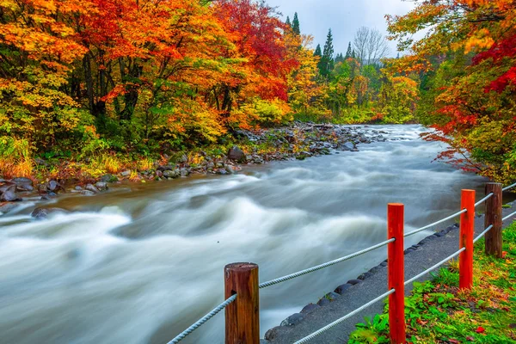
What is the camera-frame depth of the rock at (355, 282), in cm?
409.0
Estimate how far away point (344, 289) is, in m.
3.938
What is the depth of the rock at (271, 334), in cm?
304.7
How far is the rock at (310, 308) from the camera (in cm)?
351.2
